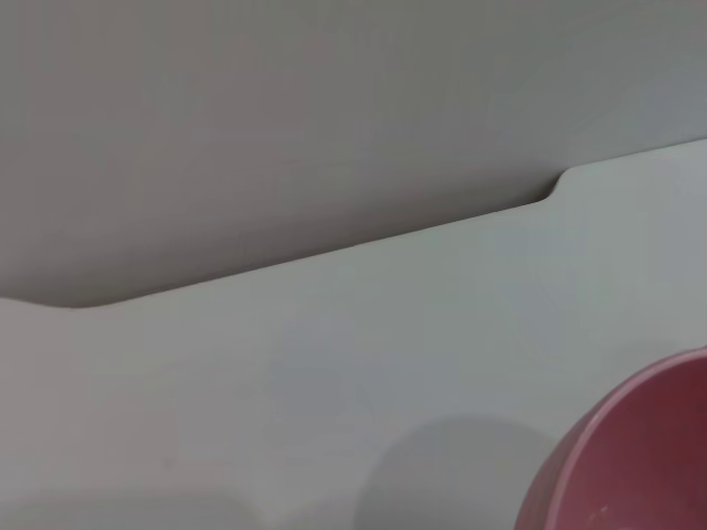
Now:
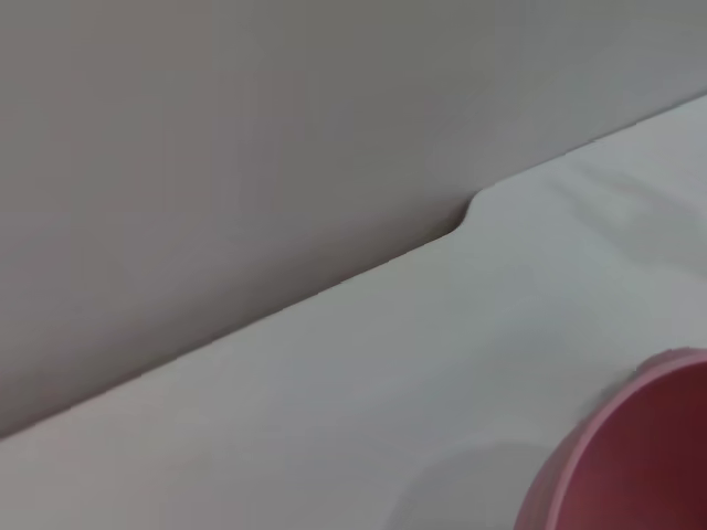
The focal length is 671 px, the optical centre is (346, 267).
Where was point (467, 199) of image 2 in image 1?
[556, 174]
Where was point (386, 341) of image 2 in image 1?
[476, 284]
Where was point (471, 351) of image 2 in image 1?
[552, 307]
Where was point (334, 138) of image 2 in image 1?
[469, 88]
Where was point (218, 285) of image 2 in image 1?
[334, 204]
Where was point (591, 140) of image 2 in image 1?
[676, 143]
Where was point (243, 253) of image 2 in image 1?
[363, 179]
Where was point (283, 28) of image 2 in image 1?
out of view
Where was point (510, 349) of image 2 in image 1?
[588, 312]
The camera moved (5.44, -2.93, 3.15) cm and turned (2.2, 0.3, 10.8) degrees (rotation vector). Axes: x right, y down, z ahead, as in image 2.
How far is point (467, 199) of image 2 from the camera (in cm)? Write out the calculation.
In image 1: (556, 174)
Lens distortion: small
Corrected for the turn = (556, 174) rotated by (-2.2, -0.3, -10.8) degrees = (532, 163)
Parallax in x = 532 - 467 = 65 px
Pixels from centre = 532 - 346 = 186 px
Depth = (focal length * move right - pixels from centre * move ahead) / parallax = (671 * 5.44 - 186 * 3.15) / 65 = (3650.24 - 585.9) / 65 = 3064.34 / 65 = 47.1 cm
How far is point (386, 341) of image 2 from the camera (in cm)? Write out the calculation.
In image 1: (476, 284)
Lens distortion: small
Corrected for the turn = (476, 284) rotated by (-2.2, -0.3, -10.8) degrees = (476, 285)
Parallax in x = 476 - 386 = 90 px
Pixels from centre = 476 - 346 = 130 px
Depth = (focal length * move right - pixels from centre * move ahead) / parallax = (671 * 5.44 - 130 * 3.15) / 90 = (3650.24 - 409.5) / 90 = 3240.74 / 90 = 36.0 cm
